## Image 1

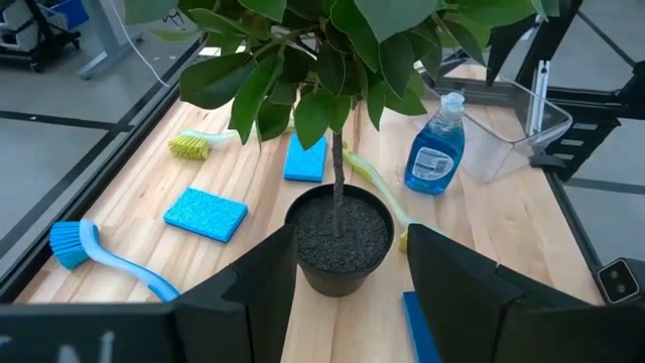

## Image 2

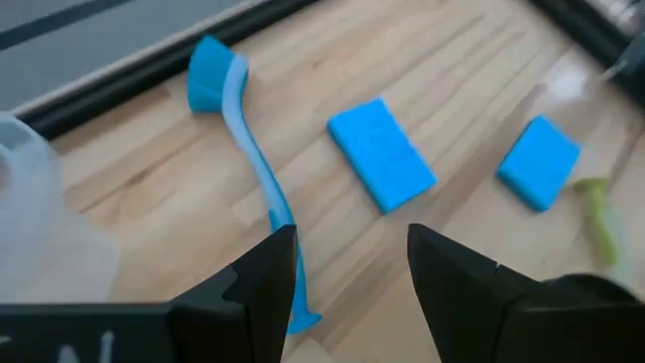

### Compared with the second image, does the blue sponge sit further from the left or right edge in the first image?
right

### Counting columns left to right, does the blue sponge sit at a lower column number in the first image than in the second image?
yes

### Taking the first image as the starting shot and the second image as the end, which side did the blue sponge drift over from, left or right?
left

